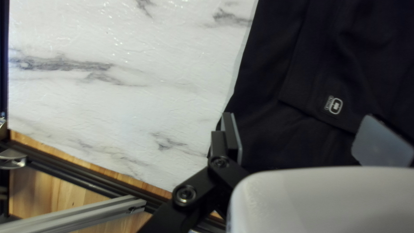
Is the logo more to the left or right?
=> right
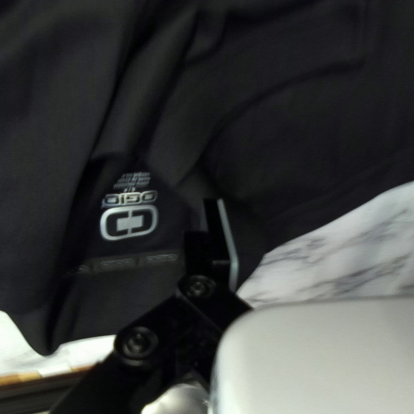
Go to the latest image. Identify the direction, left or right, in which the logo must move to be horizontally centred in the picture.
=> right
